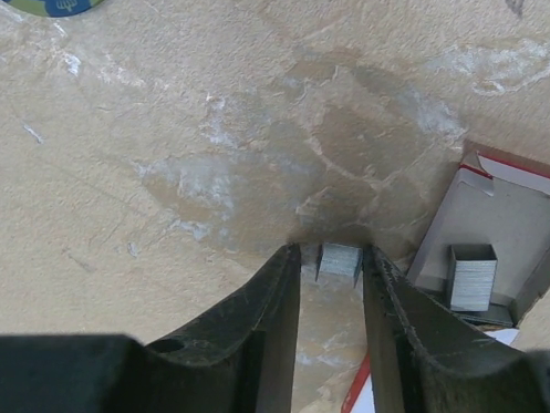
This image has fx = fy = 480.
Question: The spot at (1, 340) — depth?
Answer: Roughly 37 mm.

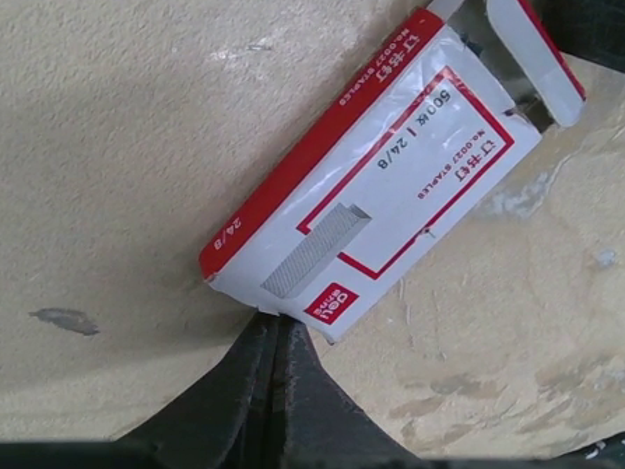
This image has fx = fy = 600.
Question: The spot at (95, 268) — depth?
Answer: Roughly 126 mm.

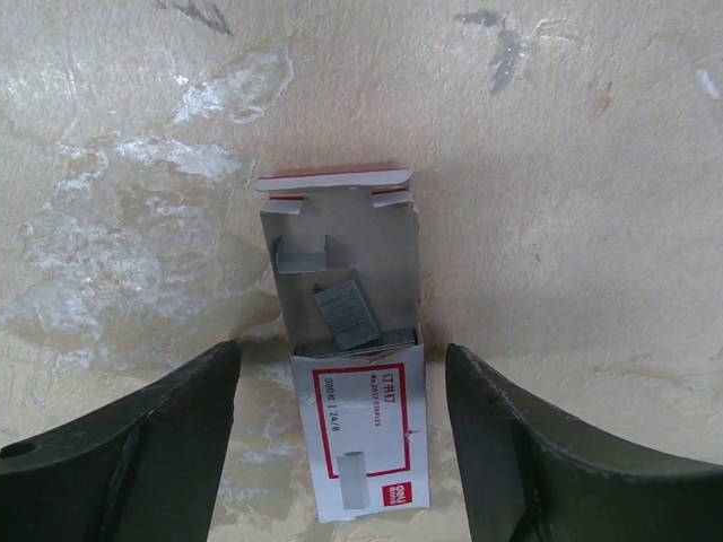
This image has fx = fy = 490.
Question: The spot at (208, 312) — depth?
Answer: Roughly 145 mm.

